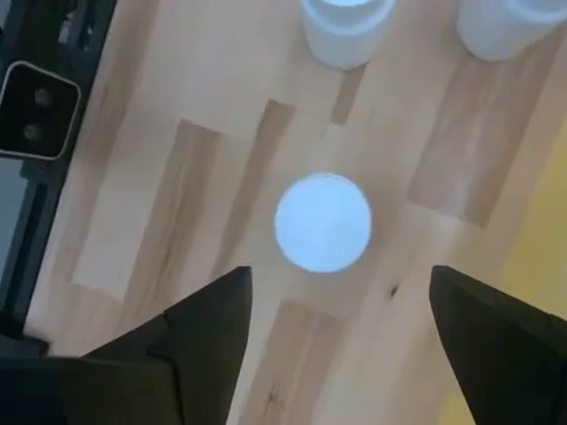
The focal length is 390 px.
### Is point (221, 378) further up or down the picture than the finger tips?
down

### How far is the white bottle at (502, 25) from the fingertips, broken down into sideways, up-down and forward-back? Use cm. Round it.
right by 7, up by 7, forward by 9

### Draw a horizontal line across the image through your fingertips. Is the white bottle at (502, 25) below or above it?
above

